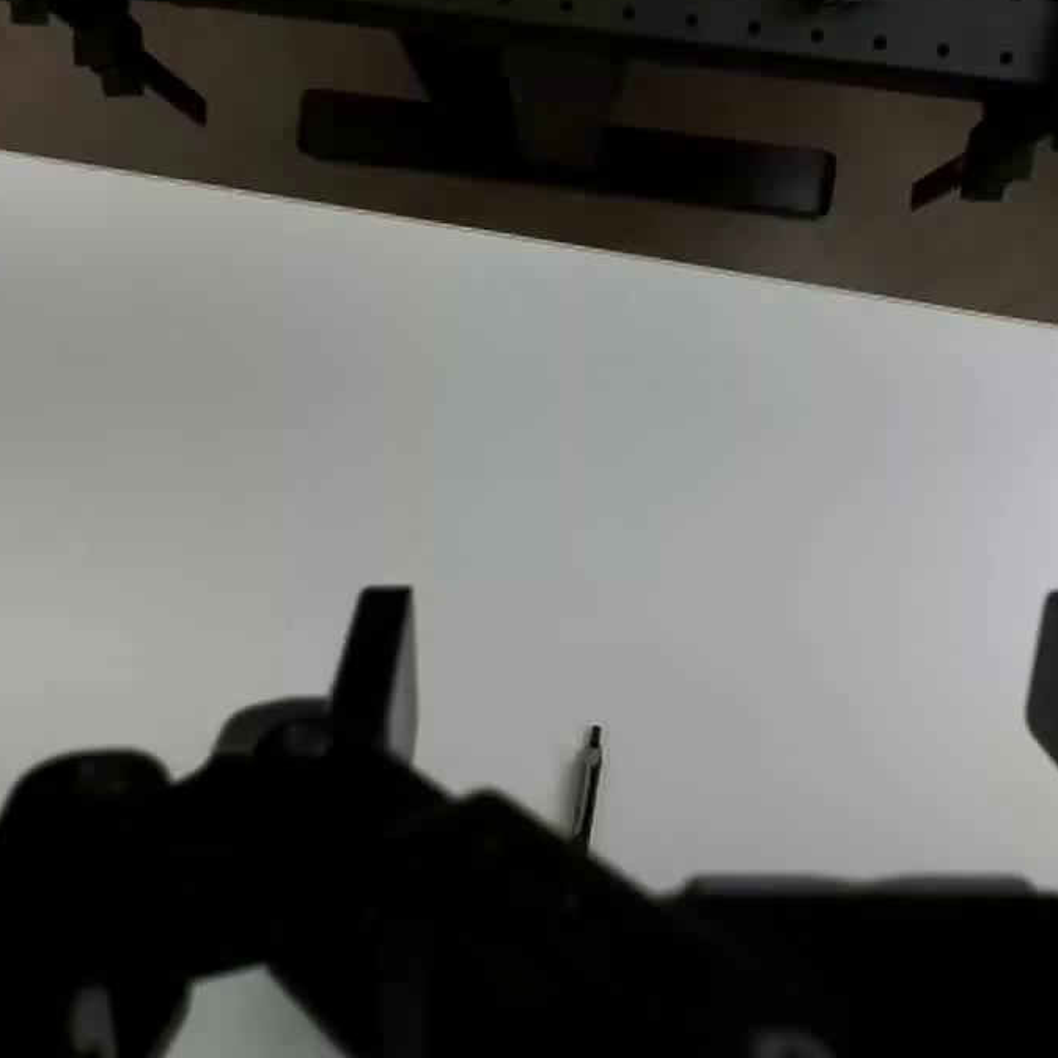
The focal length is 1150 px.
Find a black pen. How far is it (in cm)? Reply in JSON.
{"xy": [590, 753], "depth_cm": 63.6}
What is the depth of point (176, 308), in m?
0.618
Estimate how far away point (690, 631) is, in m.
0.627
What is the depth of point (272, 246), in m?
0.612
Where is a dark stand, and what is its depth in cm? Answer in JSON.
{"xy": [562, 148], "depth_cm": 119.7}
